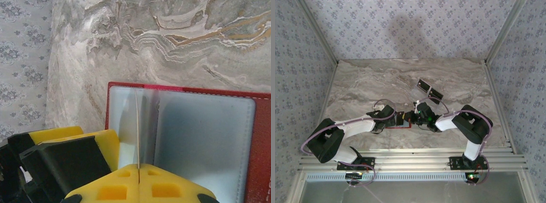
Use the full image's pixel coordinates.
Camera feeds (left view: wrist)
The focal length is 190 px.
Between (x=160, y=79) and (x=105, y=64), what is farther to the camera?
(x=105, y=64)

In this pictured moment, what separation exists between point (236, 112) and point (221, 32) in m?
0.048

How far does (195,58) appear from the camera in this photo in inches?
4.60

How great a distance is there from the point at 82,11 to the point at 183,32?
23.2 cm

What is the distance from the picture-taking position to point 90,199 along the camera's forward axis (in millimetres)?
62

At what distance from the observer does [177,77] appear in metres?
0.129

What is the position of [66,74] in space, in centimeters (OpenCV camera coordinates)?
(-13.3, -5.2, 36.4)

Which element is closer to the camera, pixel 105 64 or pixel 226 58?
pixel 226 58

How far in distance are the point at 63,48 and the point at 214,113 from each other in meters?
0.379

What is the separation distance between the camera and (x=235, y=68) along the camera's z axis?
0.314 ft

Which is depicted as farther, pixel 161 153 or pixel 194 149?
pixel 161 153

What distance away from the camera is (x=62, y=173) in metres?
0.119

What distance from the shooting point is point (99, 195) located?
70mm

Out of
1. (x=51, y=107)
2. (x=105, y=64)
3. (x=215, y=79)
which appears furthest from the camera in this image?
(x=51, y=107)

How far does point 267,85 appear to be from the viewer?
3.27 inches

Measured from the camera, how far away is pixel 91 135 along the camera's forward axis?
0.470 ft

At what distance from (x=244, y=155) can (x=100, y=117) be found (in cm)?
17.8

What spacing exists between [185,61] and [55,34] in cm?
43.2

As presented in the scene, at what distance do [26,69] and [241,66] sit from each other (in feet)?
1.912

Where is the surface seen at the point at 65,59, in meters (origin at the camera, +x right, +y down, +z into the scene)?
(-0.140, -0.083, 0.375)

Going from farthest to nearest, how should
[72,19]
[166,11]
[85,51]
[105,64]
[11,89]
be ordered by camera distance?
[11,89] → [72,19] → [85,51] → [105,64] → [166,11]

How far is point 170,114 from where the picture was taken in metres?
0.115

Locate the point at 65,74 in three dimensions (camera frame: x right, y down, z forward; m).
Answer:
(-0.136, -0.053, 0.368)
